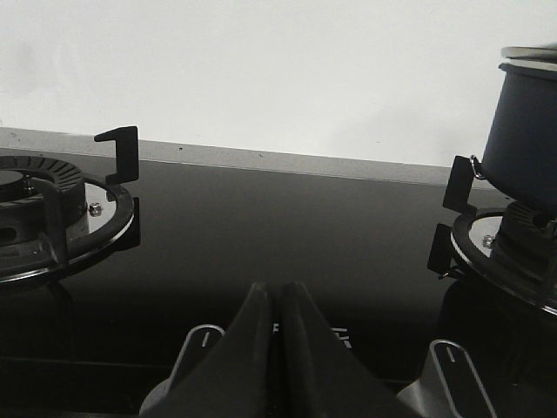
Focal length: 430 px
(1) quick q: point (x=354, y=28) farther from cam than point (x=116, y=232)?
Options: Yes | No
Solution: Yes
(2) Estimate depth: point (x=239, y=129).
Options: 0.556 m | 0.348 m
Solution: 0.556 m
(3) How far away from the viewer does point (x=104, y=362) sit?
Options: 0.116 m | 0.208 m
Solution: 0.208 m
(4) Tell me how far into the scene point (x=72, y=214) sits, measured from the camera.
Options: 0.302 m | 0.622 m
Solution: 0.302 m
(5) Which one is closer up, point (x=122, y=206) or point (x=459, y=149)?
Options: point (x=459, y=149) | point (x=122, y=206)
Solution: point (x=122, y=206)
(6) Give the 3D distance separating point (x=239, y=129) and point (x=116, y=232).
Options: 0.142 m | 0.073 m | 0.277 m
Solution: 0.277 m
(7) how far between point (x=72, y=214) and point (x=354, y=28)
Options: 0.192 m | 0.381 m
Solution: 0.381 m
